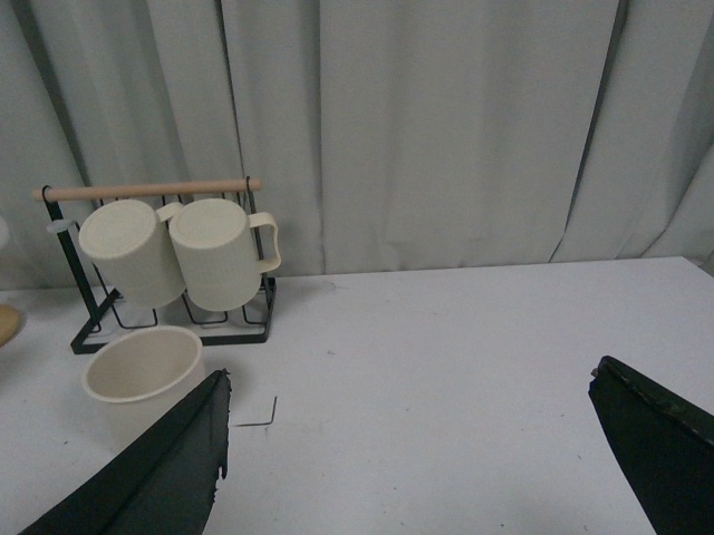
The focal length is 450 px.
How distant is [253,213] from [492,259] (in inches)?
14.26

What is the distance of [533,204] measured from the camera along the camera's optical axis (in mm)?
601

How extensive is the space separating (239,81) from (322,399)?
0.350 metres

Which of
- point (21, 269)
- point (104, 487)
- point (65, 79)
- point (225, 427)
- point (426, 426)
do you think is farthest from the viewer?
point (21, 269)

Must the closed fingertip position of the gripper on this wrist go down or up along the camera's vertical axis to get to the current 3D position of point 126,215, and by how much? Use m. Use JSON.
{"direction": "up", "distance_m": 0.080}

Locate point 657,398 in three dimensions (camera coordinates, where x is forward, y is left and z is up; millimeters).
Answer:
(81, -55, -23)

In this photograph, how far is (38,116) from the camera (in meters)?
0.495

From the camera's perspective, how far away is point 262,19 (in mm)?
449

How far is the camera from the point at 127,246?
0.421 meters

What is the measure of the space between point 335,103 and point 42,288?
0.510m

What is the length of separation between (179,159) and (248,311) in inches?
8.17

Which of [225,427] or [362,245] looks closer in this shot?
[225,427]

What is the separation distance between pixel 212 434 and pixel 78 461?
399mm

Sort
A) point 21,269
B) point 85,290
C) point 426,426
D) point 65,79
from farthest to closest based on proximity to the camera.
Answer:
1. point 21,269
2. point 85,290
3. point 65,79
4. point 426,426

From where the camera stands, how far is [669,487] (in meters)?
0.078

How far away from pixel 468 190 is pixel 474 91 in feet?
0.410

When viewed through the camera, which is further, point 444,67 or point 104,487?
point 444,67

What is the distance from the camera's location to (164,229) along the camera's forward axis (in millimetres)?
450

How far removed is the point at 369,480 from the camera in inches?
14.55

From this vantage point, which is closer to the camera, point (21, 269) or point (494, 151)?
point (494, 151)

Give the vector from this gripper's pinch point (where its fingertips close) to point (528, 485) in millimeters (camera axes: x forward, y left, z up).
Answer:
(262, -133, -153)

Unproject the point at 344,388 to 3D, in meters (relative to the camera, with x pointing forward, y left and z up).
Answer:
(0.464, 0.014, -0.121)

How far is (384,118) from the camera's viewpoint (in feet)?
1.696

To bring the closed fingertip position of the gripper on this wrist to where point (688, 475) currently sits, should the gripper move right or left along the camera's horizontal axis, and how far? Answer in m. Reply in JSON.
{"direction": "right", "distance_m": 0.048}

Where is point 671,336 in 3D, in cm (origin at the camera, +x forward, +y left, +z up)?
(52.9, -37.7, -7.6)

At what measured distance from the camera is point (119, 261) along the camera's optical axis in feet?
1.383

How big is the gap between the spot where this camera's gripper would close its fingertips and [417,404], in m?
0.363
